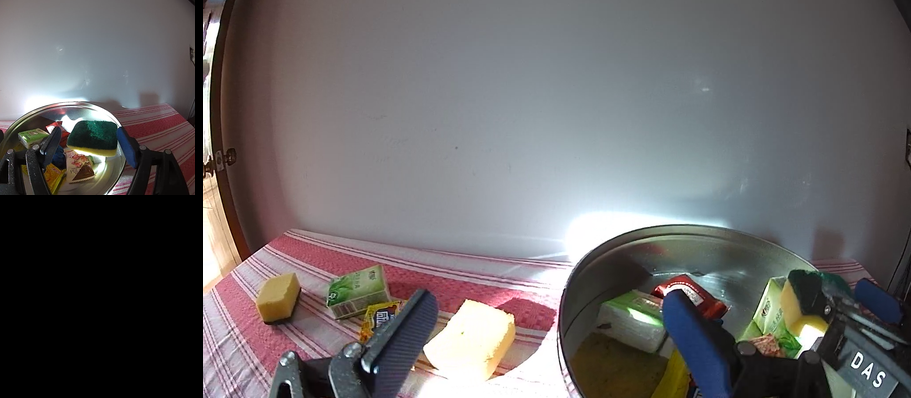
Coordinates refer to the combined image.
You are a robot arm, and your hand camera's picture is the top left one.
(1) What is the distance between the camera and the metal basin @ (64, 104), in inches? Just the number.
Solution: 10.2
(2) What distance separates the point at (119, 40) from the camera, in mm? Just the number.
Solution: 230
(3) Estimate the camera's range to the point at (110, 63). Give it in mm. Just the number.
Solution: 256
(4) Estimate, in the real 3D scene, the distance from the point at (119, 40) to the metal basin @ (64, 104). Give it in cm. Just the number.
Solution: 23.9
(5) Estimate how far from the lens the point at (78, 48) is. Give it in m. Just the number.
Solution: 0.226
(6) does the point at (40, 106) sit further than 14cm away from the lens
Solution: yes
